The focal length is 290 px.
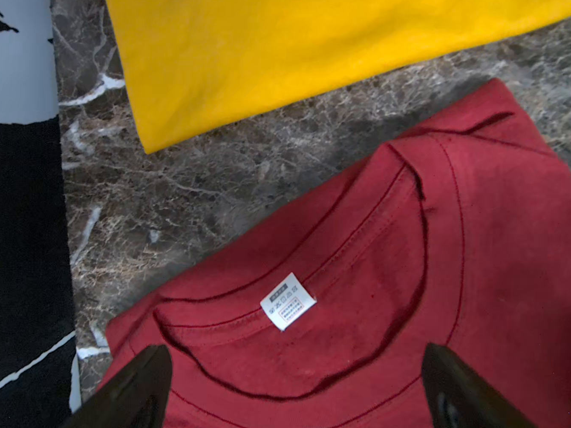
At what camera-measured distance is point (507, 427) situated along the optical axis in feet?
0.21

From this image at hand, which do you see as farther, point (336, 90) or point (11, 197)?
point (11, 197)

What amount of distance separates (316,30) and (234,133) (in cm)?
7.4

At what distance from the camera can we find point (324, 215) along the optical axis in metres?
0.16

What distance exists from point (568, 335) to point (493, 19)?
15.4cm

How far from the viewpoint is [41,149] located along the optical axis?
0.22 metres

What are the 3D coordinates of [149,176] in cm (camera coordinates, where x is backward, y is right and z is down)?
(-19.3, -9.0, -2.4)

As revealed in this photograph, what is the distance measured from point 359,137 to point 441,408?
0.413ft

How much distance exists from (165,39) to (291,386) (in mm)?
205

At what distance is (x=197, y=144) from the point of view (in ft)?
0.61

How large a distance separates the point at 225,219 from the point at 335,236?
0.07m

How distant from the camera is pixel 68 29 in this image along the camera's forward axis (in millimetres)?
201

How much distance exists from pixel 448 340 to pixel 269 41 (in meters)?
0.18

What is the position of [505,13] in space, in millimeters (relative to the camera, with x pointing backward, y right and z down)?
(-135, 112, -96)

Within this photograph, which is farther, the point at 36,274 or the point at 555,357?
the point at 36,274

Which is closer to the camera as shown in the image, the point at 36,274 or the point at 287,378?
the point at 287,378

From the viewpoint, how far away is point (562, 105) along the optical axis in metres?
0.15

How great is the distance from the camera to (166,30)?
6.76 inches

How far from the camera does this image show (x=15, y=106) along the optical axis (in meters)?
0.21

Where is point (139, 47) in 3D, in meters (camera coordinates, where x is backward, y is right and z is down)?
(-0.175, -0.090, -0.096)

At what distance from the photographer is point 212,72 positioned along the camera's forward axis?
0.17 metres
